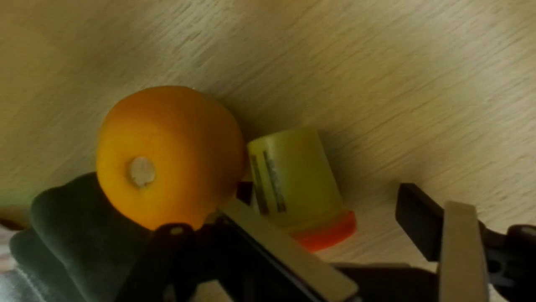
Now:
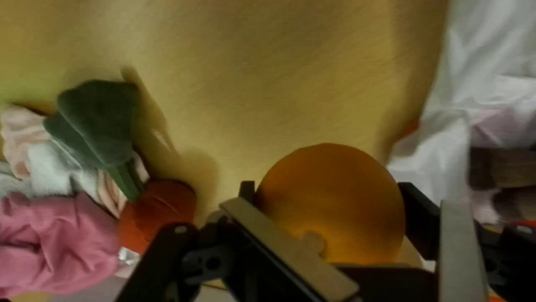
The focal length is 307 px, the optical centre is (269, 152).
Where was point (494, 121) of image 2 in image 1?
out of view
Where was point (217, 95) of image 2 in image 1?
hidden
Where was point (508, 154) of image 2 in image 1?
out of view
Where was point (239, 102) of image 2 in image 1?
hidden
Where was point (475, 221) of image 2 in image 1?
on the gripper
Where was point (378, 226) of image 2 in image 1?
moved
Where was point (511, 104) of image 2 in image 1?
out of view
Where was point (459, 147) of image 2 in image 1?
out of view
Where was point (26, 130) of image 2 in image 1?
out of view
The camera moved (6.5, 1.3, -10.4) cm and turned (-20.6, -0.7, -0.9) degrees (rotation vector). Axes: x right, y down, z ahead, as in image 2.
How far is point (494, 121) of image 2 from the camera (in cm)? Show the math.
Same point in image 1: out of view, so can't triangulate
Estimated depth ≈ 23.7 cm
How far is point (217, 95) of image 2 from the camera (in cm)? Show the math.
Same point in image 1: hidden, so can't triangulate
Estimated depth ≈ 28.6 cm
